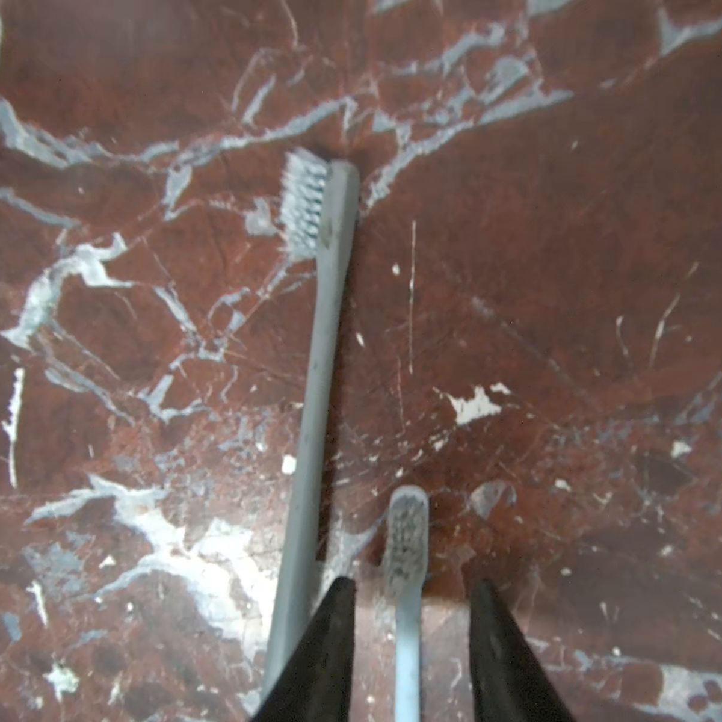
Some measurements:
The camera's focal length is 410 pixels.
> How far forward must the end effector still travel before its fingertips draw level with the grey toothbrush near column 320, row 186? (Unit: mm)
38
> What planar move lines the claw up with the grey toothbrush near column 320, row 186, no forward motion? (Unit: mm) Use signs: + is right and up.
(-21, +80)
